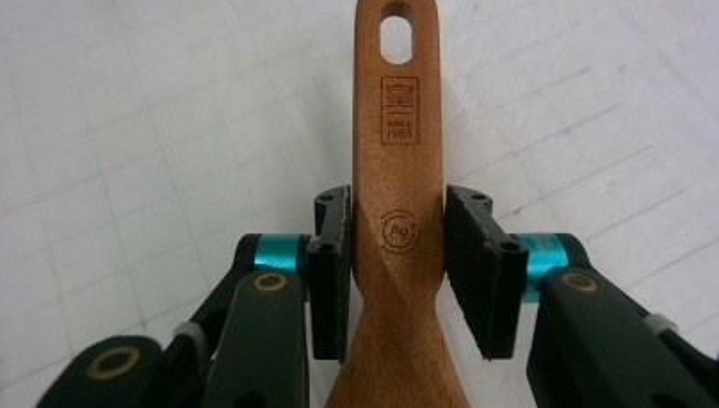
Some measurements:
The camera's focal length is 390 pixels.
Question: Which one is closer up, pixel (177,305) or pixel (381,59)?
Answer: pixel (381,59)

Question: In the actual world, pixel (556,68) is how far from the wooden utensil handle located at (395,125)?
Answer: 10.1 cm

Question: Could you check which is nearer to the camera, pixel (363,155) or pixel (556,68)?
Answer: pixel (363,155)

